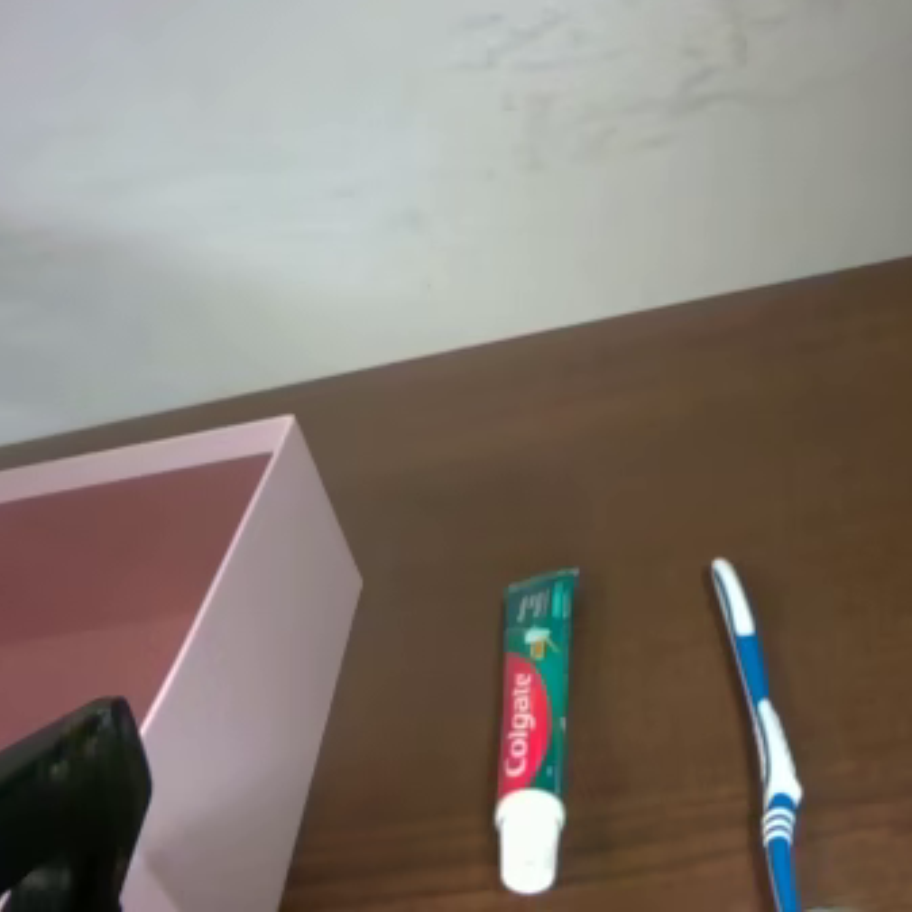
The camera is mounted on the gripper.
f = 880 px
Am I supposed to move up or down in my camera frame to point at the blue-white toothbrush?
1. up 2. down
2. down
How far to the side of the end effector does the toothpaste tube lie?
left by 1.2 cm
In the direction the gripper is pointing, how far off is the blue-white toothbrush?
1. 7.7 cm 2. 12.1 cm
2. 12.1 cm
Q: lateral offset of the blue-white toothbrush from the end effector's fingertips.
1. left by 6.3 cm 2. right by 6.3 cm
2. right by 6.3 cm
